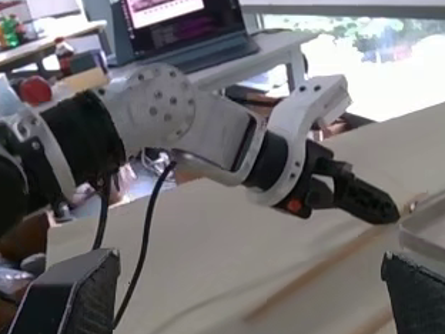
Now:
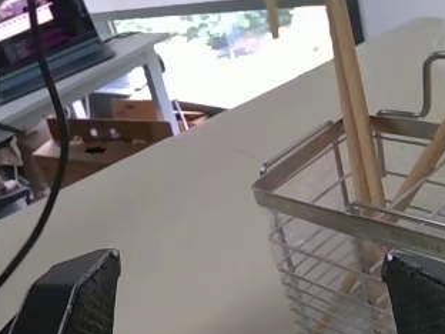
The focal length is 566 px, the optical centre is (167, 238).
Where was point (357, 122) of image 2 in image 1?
out of view
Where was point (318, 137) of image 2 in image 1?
out of view
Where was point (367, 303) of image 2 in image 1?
out of view
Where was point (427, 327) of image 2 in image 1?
on the gripper
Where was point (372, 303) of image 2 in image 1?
out of view
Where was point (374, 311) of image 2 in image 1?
out of view
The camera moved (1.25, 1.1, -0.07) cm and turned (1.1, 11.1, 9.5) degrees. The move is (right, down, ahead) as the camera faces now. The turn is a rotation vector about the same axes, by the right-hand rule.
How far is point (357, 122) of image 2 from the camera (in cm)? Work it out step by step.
Same point in image 1: out of view, so can't triangulate
Depth ≈ 32.1 cm
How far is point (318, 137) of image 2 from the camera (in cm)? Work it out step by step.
Same point in image 1: out of view, so can't triangulate
Depth ≈ 31.7 cm
